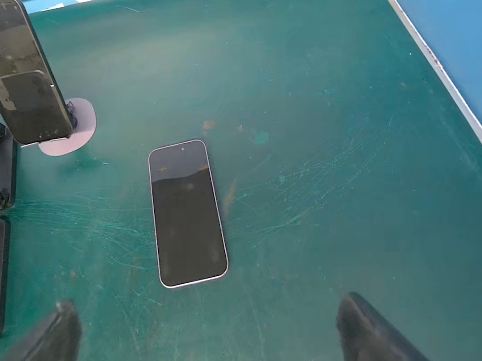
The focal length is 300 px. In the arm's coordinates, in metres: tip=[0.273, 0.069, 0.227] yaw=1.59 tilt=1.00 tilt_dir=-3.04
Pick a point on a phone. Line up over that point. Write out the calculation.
Phone: pixel (187, 220)
Going straight down, the gripper lands at: (228, 322)
Error right in the picture ≈ -0.040 m
Error up in the picture ≈ 0.092 m
Picture right, in the arm's axes = (cos(yaw), sin(yaw)) = (cos(1.59), sin(1.59)) = (-0.019, 1.000)
Picture up, in the arm's axes = (-sin(yaw), cos(yaw)) = (-1.000, -0.019)
Move = error right × picture right + error up × picture up = -0.040 × (-0.019, 1.000) + 0.092 × (-1.000, -0.019) = (-0.091, -0.042) m
New position = tip + move = (0.273, 0.069) + (-0.091, -0.042) = (0.182, 0.027) m
Distance to move = √((-0.091)² + (-0.042)²) = 0.100 m
Lined up before the move (within 0.02 m)? 0.100 ≥ 0.02, so no
